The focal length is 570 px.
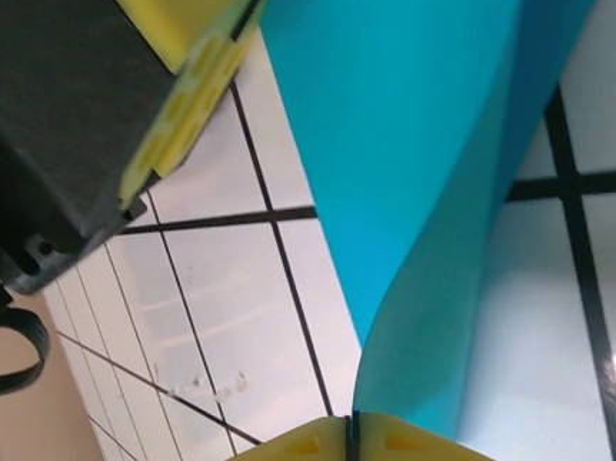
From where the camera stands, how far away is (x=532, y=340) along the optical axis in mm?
110

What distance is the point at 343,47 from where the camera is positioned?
12.6 centimetres

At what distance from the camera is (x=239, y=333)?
0.226m

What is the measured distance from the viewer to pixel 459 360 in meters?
0.121

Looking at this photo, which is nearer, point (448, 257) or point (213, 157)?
point (448, 257)

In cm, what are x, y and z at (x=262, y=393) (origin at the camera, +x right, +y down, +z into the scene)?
(-1.8, 6.5, 22.6)

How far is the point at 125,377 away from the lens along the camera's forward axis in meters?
0.420

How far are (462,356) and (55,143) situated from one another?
0.092 meters

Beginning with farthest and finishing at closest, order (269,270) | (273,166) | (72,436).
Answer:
1. (72,436)
2. (269,270)
3. (273,166)

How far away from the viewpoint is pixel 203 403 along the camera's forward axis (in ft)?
0.957

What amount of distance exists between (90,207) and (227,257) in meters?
0.106

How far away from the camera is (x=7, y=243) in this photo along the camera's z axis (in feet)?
0.376

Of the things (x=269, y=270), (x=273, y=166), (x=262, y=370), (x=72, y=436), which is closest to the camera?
(x=273, y=166)

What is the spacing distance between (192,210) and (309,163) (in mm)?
88

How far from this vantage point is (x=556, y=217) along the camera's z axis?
0.097m

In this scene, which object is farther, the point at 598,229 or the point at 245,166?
the point at 245,166

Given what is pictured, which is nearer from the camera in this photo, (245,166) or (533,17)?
(533,17)

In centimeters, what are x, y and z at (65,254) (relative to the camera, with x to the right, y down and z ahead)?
(-4.9, 0.5, 11.6)

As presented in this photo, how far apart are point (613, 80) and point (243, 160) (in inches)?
4.62

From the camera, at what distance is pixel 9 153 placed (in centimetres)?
10.6

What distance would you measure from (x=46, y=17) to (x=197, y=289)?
0.160 metres

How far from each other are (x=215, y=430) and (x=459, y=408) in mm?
190

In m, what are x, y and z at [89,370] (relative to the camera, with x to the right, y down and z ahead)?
(-0.203, 0.130, 0.533)
